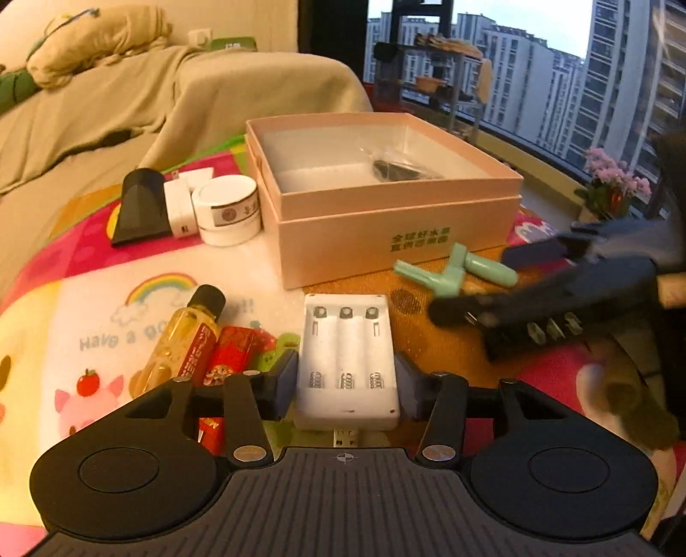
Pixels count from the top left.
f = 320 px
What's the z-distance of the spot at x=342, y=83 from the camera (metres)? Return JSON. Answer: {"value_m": 0.423}
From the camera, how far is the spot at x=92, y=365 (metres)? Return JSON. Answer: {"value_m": 0.146}
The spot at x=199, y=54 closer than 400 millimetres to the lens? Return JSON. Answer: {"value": false}
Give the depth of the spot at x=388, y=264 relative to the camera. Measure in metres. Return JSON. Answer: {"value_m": 0.221}
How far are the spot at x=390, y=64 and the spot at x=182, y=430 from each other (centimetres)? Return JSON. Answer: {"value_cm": 290.4}
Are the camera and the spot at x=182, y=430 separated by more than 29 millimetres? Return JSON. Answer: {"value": true}
